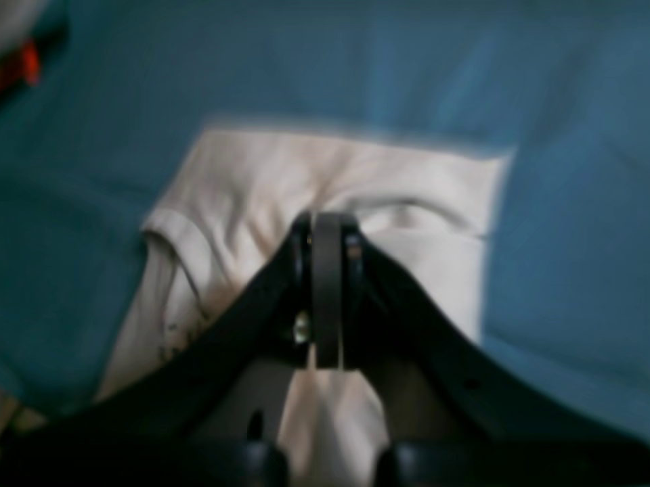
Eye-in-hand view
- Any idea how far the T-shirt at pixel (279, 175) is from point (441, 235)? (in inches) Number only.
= 4.0
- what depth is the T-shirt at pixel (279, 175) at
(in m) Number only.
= 0.224
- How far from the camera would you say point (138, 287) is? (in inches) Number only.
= 9.6
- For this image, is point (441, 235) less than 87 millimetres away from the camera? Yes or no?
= No
